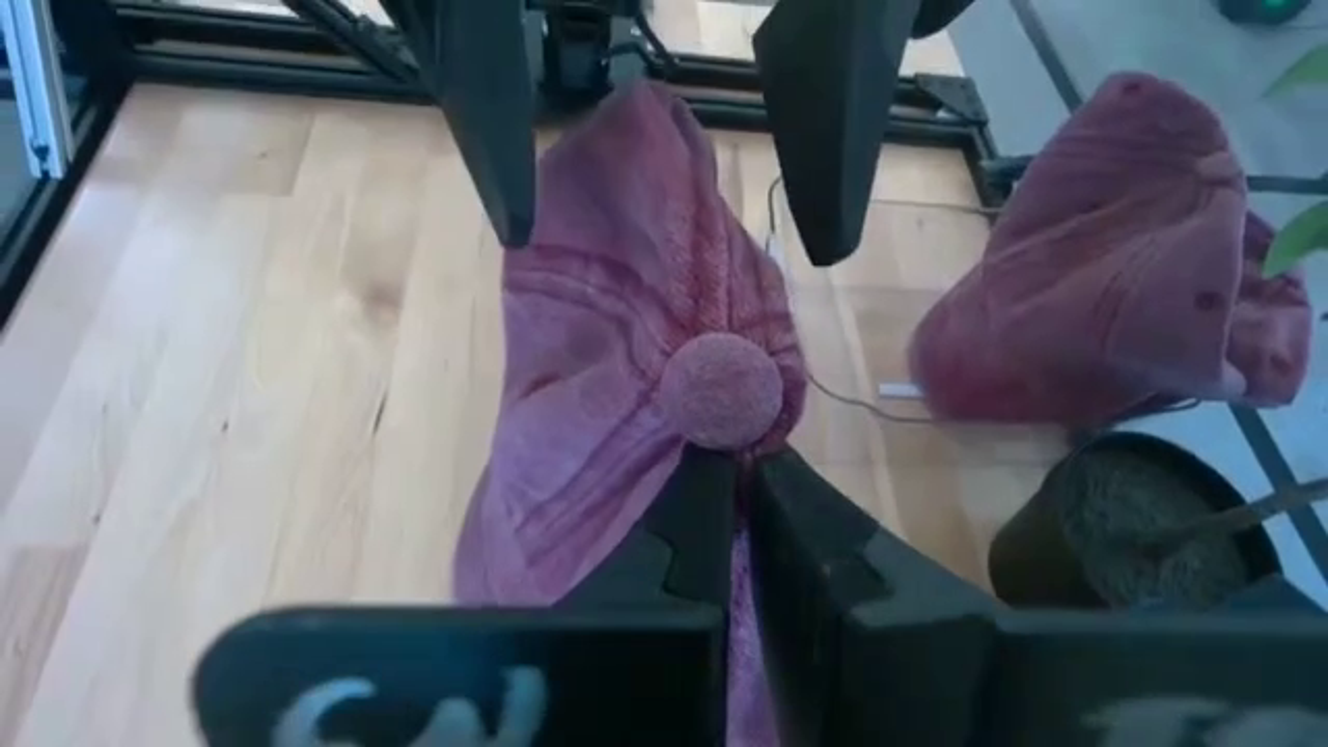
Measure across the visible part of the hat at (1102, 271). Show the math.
Physical size ~ 17.9 cm
Opposite edges: (1084, 107), (1119, 416)
Size in the image = sqrt((1119 - 1084)**2 + (416 - 107)**2) = 311 px
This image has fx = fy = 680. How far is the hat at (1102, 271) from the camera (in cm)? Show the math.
Distance from the camera = focal length * physical size / size in the image = 680 * 17.9 / 311 = 39.1 cm
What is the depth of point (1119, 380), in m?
0.379
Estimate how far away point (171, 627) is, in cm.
34.3
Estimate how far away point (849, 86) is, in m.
0.126
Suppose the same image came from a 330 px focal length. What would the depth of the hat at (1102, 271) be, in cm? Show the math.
Distance from the camera = focal length * physical size / size in the image = 330 * 17.9 / 311 = 19.0 cm
